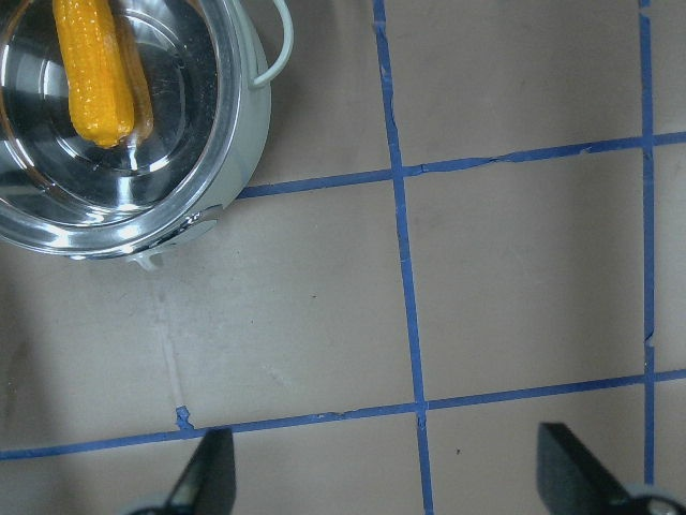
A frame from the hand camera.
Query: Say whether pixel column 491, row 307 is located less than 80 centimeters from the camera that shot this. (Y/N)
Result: Y
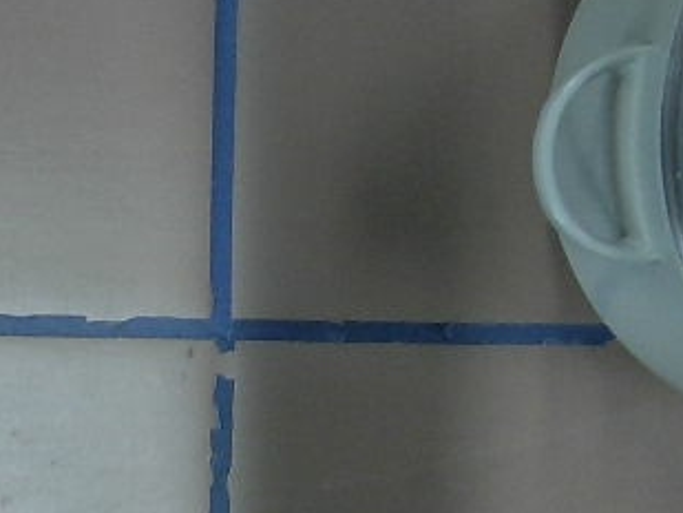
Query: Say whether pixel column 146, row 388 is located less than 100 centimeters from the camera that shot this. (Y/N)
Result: Y
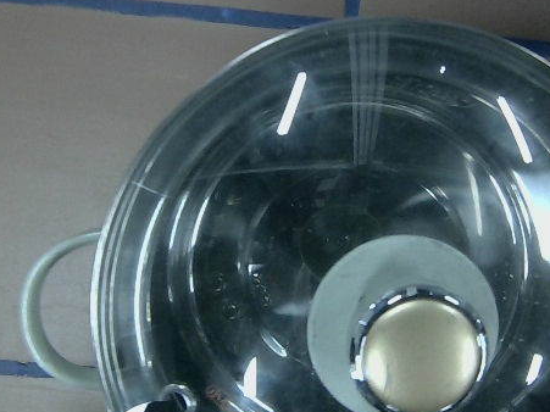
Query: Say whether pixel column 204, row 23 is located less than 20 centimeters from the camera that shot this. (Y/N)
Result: N
